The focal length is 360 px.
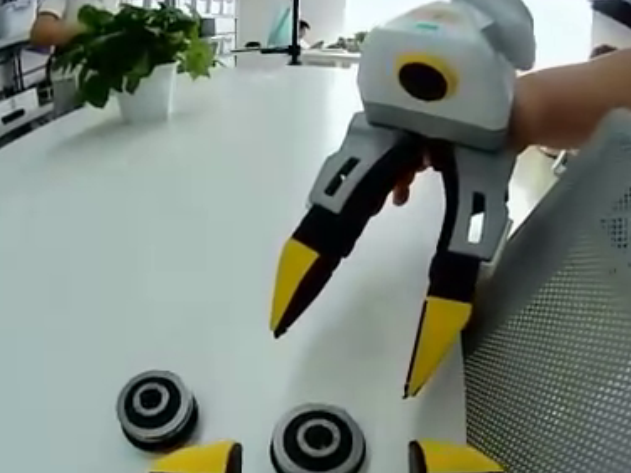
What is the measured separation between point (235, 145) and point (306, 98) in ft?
1.395

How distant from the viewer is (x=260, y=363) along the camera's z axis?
0.198 m

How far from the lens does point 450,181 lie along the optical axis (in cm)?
18.2

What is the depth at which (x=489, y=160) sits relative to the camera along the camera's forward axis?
0.165m

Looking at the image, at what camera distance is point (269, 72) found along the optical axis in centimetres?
140.0

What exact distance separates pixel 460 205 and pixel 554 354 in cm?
10.8

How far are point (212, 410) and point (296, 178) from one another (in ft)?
1.007

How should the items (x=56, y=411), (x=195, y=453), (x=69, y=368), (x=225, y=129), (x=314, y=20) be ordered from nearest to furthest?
1. (x=195, y=453)
2. (x=56, y=411)
3. (x=69, y=368)
4. (x=225, y=129)
5. (x=314, y=20)

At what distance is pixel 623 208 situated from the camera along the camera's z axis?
0.495ft

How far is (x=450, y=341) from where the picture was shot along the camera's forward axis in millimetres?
145

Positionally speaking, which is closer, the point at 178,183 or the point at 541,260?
the point at 541,260

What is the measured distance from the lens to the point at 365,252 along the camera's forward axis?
298mm

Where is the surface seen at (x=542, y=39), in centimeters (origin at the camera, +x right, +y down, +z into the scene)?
(323.0, -307.7, 387.2)

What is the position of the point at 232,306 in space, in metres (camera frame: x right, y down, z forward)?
(-0.058, 0.047, 0.239)

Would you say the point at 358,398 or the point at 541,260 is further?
the point at 541,260

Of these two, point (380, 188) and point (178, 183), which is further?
point (178, 183)

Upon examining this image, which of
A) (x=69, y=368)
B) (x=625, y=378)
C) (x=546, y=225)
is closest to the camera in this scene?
(x=625, y=378)

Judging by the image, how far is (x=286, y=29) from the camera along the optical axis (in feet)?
6.019

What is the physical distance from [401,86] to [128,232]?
0.951ft

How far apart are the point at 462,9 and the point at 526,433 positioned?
22.5 cm

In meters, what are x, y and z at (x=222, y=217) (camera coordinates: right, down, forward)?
(-0.092, -0.020, 0.345)

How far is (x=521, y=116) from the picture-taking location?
0.657 ft

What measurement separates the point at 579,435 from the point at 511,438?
1.78 inches
